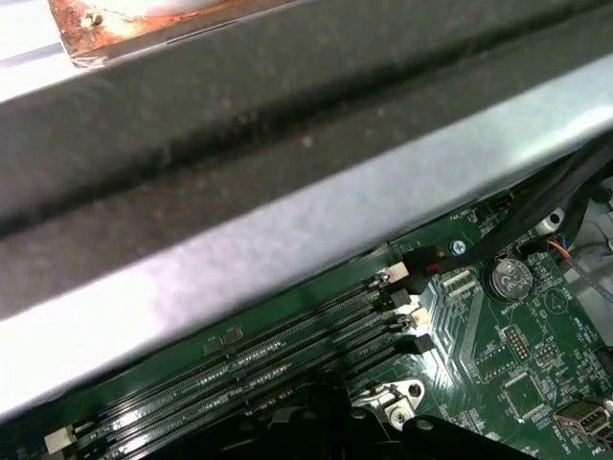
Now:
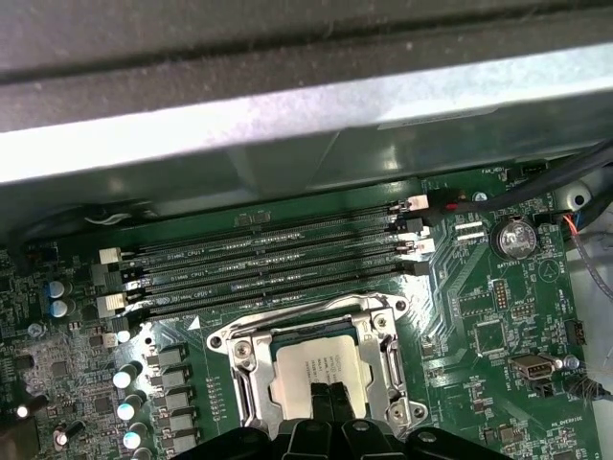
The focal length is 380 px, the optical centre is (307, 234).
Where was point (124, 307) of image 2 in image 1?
out of view
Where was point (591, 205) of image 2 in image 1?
[568, 220]
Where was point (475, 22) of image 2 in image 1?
[396, 83]
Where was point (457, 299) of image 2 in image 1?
[473, 363]
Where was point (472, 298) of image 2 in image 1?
[489, 356]
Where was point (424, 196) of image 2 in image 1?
[401, 264]
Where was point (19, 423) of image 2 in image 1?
out of view
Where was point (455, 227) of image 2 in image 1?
[443, 284]
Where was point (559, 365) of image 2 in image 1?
[611, 407]
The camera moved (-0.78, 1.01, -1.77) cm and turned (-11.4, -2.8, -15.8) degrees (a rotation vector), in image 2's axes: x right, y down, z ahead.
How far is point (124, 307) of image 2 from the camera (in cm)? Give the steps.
In image 1: out of view, so can't triangulate
Estimated depth ~ 16.6 cm
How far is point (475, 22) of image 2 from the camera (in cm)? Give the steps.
In image 1: (396, 83)
Lens distortion: small
With the camera's turn undone = (396, 83) rotated by (11.4, 2.8, 15.8) degrees = (479, 22)
Parallax in x = 479 - 475 = 4 px, too small to triangulate
Estimated depth ~ 4.3 cm
